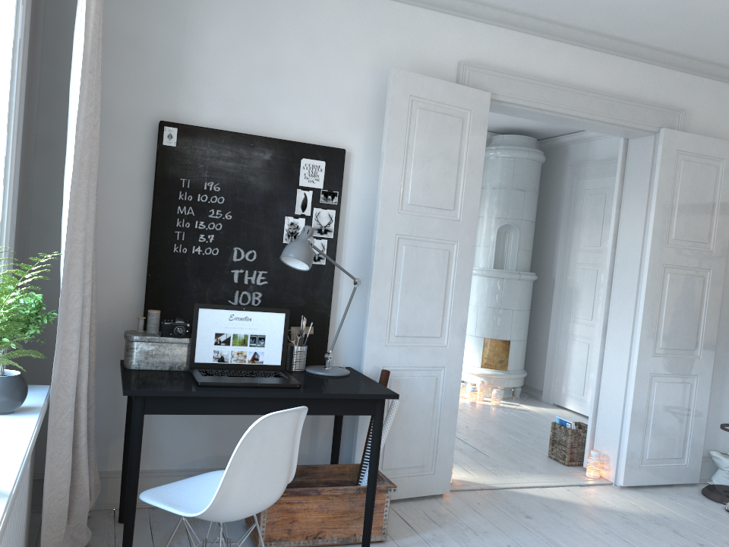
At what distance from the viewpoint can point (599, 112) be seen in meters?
4.17

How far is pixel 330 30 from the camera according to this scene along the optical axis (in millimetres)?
3575

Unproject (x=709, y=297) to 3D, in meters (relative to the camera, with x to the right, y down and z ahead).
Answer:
(2.32, 0.16, 4.53)

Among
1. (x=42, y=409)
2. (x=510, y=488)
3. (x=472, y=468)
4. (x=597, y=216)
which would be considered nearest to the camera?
(x=42, y=409)

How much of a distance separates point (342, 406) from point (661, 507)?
2392 mm

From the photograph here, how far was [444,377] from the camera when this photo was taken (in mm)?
3840

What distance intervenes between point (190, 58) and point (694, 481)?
13.7 ft

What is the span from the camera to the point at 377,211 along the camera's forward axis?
356cm

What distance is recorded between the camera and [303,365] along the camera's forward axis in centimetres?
331

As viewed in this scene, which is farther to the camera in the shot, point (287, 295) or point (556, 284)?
point (556, 284)

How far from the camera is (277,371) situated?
3.14 metres

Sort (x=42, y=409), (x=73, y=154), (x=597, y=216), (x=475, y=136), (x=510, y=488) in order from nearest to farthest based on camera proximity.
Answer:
(x=42, y=409)
(x=73, y=154)
(x=475, y=136)
(x=510, y=488)
(x=597, y=216)

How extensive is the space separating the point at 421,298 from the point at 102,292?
1646mm

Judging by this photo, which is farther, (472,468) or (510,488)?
(472,468)

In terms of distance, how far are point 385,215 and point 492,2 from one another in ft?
4.43

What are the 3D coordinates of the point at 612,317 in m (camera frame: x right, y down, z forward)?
(1.70, 0.30, 4.60)

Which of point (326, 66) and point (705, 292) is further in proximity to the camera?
point (705, 292)

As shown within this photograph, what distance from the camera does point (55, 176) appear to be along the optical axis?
3.15 metres

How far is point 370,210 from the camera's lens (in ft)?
12.2

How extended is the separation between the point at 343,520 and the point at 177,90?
222 cm

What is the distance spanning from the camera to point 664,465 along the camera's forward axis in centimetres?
448

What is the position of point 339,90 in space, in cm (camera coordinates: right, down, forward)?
(-14, -98, 361)

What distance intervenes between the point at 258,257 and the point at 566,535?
2166 mm
